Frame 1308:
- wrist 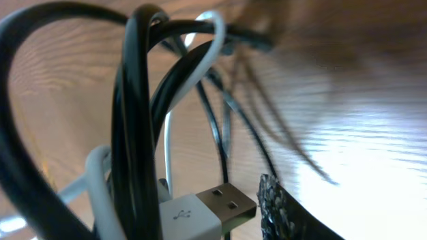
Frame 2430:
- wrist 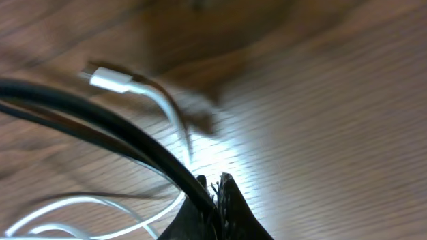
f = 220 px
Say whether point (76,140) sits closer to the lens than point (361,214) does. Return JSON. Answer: {"value": true}
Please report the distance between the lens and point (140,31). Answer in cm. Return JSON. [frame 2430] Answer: {"value_cm": 11.0}
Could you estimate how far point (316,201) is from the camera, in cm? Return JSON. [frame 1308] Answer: {"value_cm": 14.7}
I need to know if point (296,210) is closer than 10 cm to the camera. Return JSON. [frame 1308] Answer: {"value": true}
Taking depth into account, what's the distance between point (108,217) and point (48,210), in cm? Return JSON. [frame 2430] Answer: {"value_cm": 4.2}
